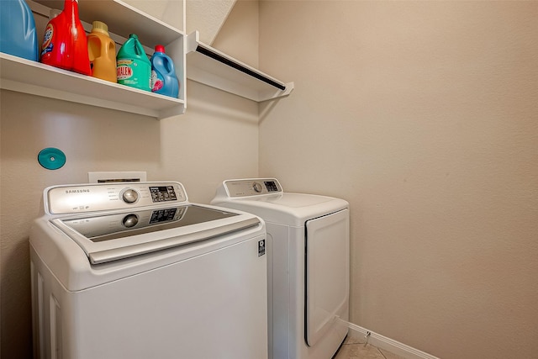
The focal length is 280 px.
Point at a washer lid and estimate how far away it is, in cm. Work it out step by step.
Location: (149, 229)
Endpoints: (56, 226), (258, 219)
Size in pixels = √((258 - 56)² + (226 - 219)²) = 202 px
Physical size ≈ 70.9 cm
Distance from the camera = focal length × physical size / size in pixels = 280 × 70.9 / 202 = 98.3 cm
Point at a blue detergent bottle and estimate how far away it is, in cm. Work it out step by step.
Location: (163, 74)
Endpoints: (157, 44), (170, 96)
Size in pixels = √((170 - 157)² + (96 - 44)²) = 54 px
Physical size ≈ 26.4 cm
Distance from the camera = focal length × physical size / size in pixels = 280 × 26.4 / 54 = 136.9 cm
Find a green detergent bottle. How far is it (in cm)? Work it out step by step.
Location: (134, 65)
Endpoints: (129, 35), (140, 89)
Size in pixels = √((140 - 129)² + (89 - 35)²) = 55 px
Physical size ≈ 25.3 cm
Distance from the camera = focal length × physical size / size in pixels = 280 × 25.3 / 55 = 128.8 cm
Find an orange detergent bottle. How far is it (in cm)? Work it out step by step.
Location: (102, 53)
Endpoints: (97, 21), (107, 80)
Size in pixels = √((107 - 97)² + (80 - 21)²) = 60 px
Physical size ≈ 25.7 cm
Distance from the camera = focal length × physical size / size in pixels = 280 × 25.7 / 60 = 119.9 cm
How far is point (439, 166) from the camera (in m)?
1.50
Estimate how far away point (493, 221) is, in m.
1.37
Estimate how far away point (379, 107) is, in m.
1.69
